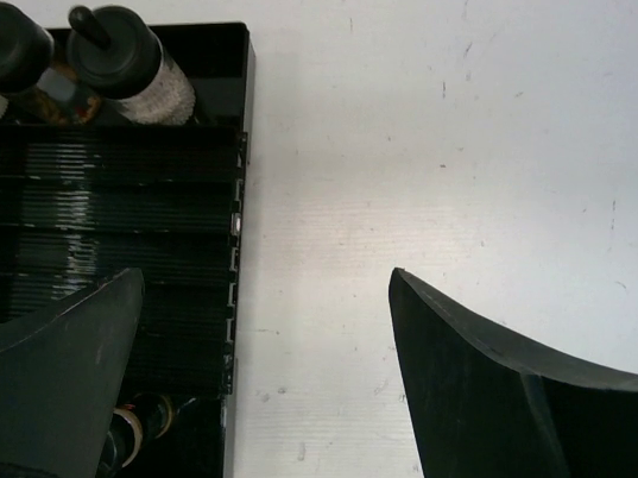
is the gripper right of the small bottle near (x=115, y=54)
yep
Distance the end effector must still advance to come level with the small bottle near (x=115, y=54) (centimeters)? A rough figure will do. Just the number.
22
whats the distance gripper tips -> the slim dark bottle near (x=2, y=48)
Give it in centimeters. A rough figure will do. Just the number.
31
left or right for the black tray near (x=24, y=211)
left
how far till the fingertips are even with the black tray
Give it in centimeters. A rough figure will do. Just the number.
20
